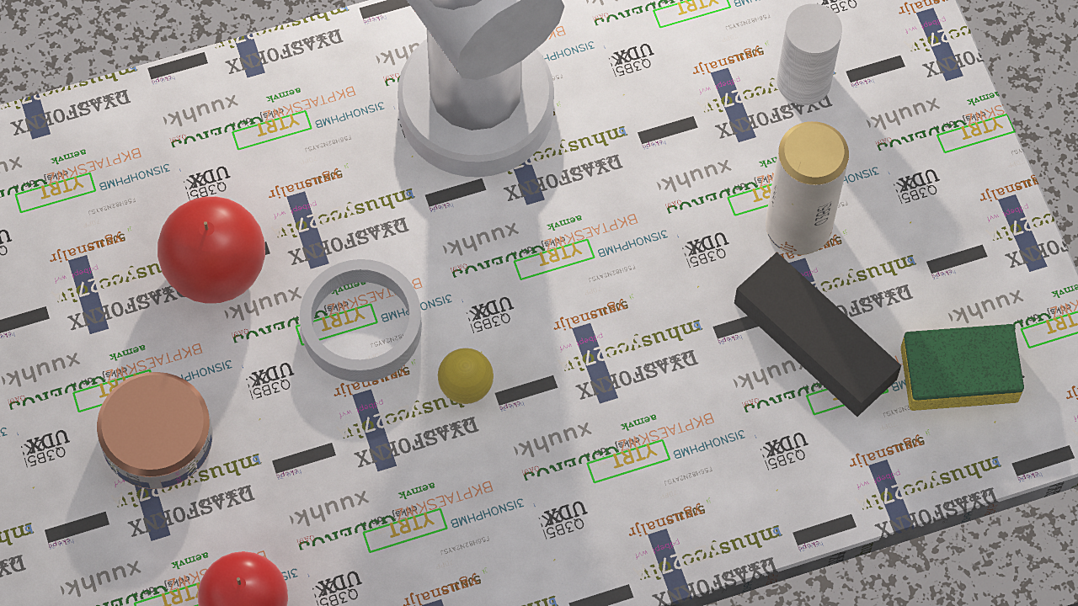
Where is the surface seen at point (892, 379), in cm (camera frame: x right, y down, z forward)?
(27.1, 5.9, 228.6)

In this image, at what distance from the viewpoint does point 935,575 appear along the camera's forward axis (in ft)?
10.219

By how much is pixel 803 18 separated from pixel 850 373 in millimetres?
285

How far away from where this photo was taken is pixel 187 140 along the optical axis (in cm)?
238.1

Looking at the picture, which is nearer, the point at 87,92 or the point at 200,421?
the point at 200,421

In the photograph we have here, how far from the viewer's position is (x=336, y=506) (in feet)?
7.403

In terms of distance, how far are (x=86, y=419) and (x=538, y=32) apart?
45.8 centimetres

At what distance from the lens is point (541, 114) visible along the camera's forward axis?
2.354 m

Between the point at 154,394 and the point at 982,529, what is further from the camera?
the point at 982,529

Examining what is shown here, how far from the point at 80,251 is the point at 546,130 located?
1.246ft

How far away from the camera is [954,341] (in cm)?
228.5

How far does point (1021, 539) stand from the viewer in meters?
3.132

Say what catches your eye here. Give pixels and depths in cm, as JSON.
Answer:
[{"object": "block", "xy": [817, 334], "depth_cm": 228.6}, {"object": "cylinder", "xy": [808, 54], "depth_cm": 232.2}]

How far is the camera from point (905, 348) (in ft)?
7.501

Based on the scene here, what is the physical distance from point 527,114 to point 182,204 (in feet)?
0.926

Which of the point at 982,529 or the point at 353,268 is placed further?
the point at 982,529

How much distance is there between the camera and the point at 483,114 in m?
2.325

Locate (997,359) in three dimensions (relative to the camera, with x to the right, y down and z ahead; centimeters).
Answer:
(35.1, 4.4, 227.9)
